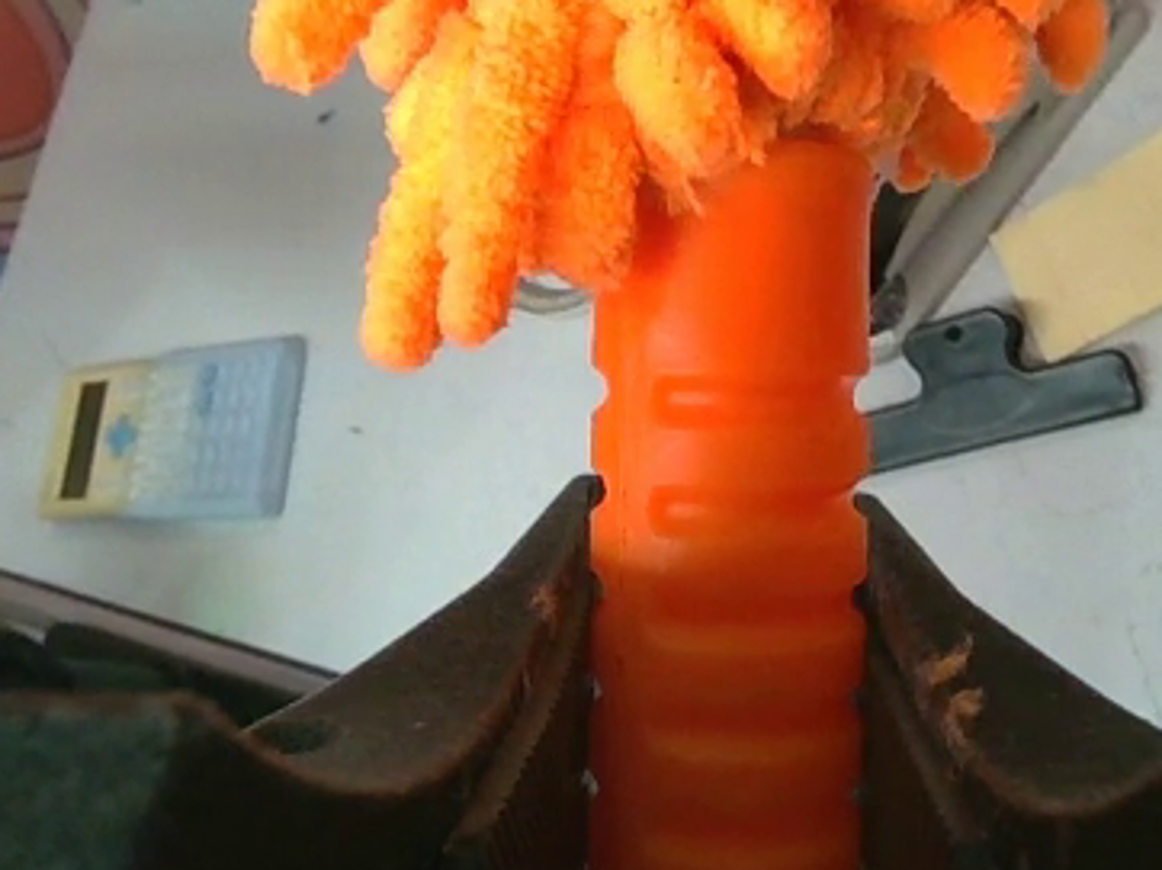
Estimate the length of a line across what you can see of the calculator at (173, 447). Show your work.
Actual span ~ 8.1 cm
Edges: (173, 354), (173, 518)
Span in the image = 518 - 354 = 164 px
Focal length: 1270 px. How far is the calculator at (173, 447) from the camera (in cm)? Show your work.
Depth = focal length * actual span / span in the image = 1270 * 8.1 / 164 = 62.7 cm
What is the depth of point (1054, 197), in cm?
42.2
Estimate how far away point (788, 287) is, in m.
0.11
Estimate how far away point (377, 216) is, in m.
0.59
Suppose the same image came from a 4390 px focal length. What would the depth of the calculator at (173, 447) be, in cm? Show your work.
Depth = focal length * actual span / span in the image = 4390 * 8.1 / 164 = 216.8 cm
